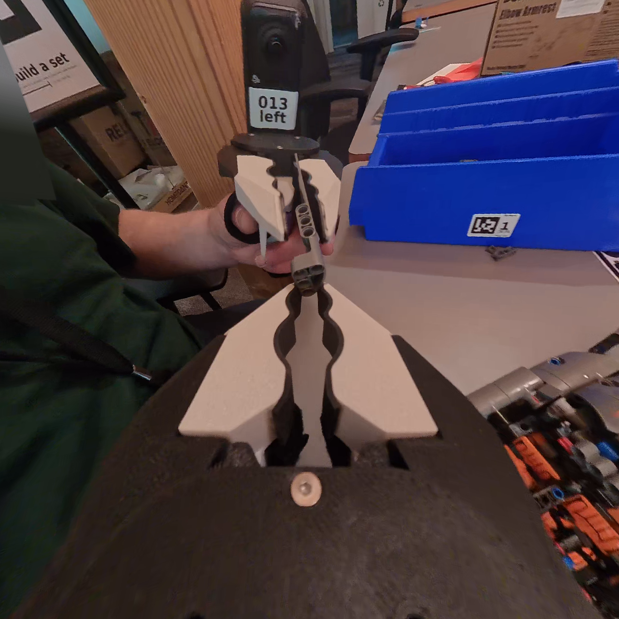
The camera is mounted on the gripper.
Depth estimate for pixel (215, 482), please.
~50 millimetres.

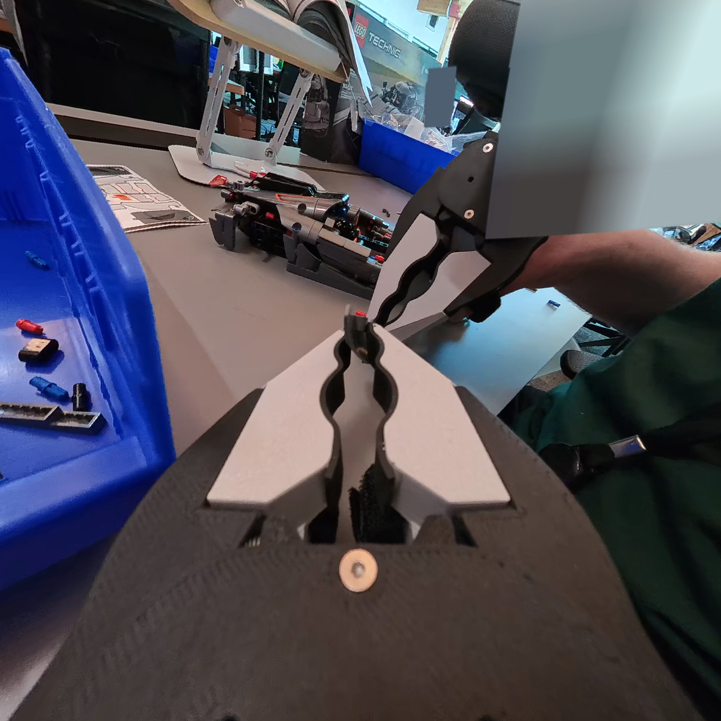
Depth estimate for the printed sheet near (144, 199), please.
~320 millimetres.

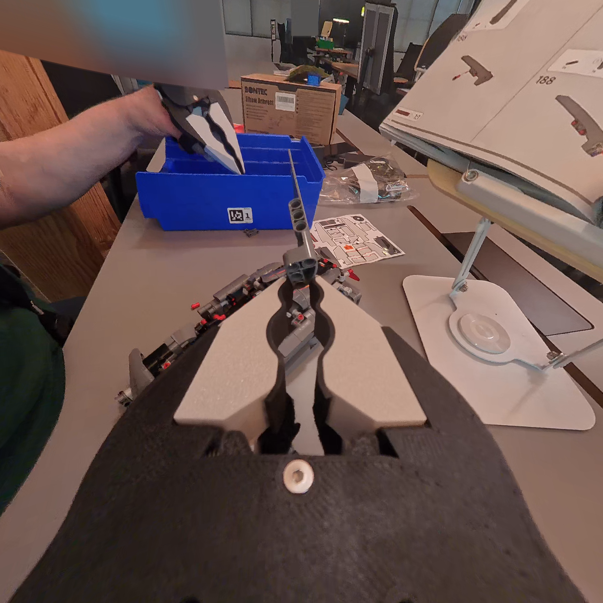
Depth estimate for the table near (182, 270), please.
~381 millimetres.

